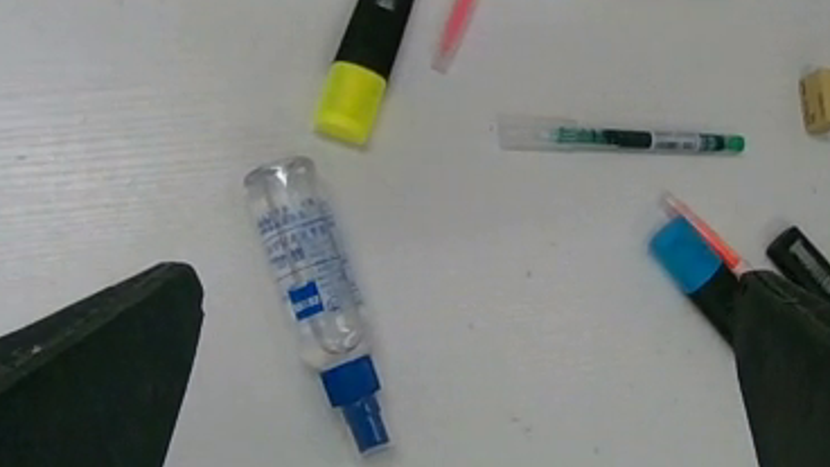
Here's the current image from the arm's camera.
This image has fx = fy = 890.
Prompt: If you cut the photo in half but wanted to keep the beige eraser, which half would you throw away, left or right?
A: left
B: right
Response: A

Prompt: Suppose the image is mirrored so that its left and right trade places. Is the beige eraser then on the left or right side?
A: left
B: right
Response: A

